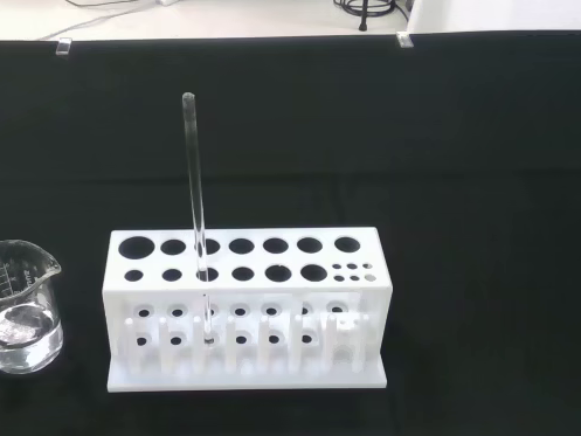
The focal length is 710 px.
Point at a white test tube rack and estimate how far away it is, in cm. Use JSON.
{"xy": [299, 299], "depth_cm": 56.4}
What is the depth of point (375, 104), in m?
0.923
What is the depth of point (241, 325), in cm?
58.9
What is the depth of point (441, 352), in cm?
62.0
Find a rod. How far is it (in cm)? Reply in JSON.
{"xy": [187, 101], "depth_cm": 47.5}
